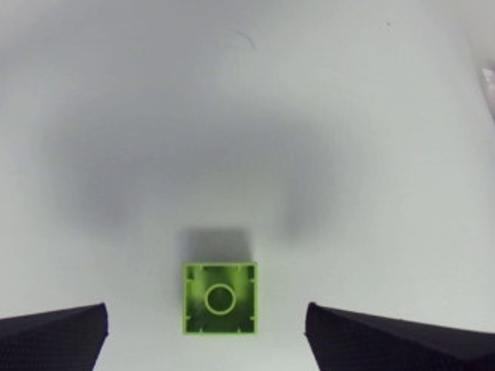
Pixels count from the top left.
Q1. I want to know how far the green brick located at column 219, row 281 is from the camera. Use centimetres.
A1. Looks like 15.1 cm.

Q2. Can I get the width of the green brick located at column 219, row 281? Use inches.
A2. About 1.2 in across.

